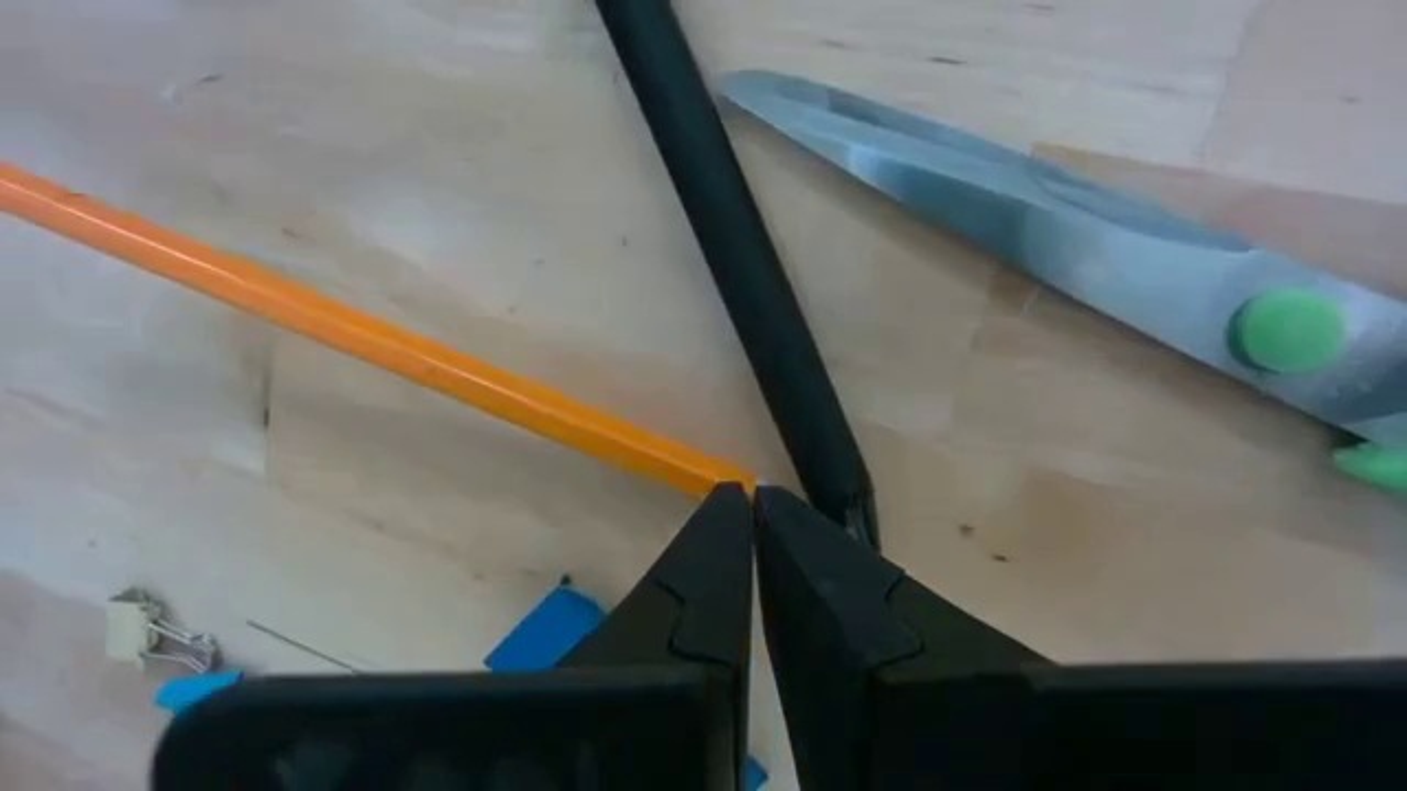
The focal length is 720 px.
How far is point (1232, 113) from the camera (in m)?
0.09
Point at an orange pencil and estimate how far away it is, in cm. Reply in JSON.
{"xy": [111, 229], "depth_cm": 12.1}
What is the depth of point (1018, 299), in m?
0.10
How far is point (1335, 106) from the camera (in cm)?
8.6
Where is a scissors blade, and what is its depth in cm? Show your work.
Location: (1166, 273)
Endpoints: (1055, 286), (1099, 182)
Apparent size = sqrt((1099 - 1055)^2 + (286 - 182)^2) = 113 px
Real size ≈ 1.4 cm
Distance from the camera = focal length * real size / apparent size = 720 * 1.4 / 113 = 8.9 cm
